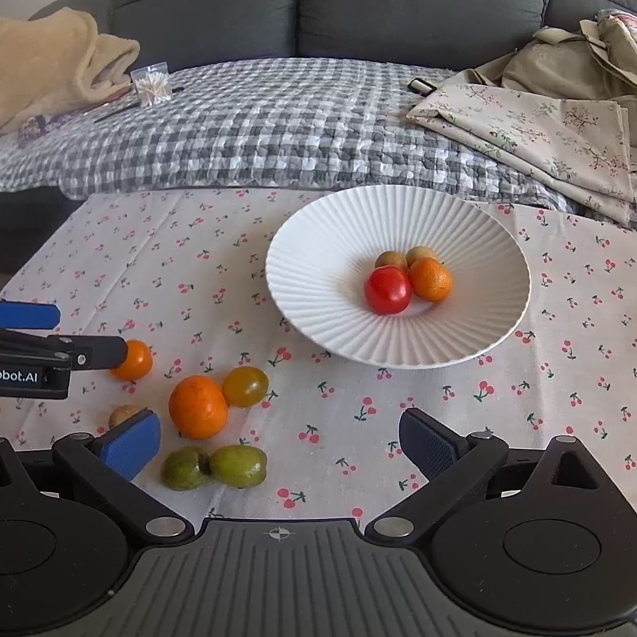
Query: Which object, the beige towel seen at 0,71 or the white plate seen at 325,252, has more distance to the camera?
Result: beige towel
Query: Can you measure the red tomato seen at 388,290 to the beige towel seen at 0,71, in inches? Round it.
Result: 50
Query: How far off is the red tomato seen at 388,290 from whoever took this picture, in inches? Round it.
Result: 11
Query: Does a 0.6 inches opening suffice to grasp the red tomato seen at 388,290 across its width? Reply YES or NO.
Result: NO
